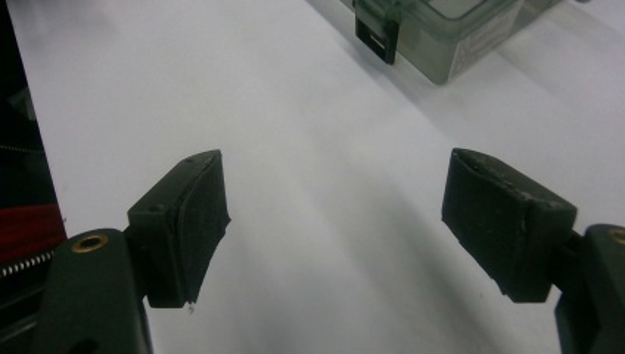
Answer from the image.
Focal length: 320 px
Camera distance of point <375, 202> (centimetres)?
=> Maybe 14.0cm.
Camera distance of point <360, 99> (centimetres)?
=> Maybe 16.0cm.
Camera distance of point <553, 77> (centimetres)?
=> Maybe 14.3cm.
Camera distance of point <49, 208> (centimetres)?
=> Maybe 21.0cm.
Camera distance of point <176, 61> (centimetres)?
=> Maybe 20.0cm.
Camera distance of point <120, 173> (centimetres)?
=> Maybe 17.8cm.
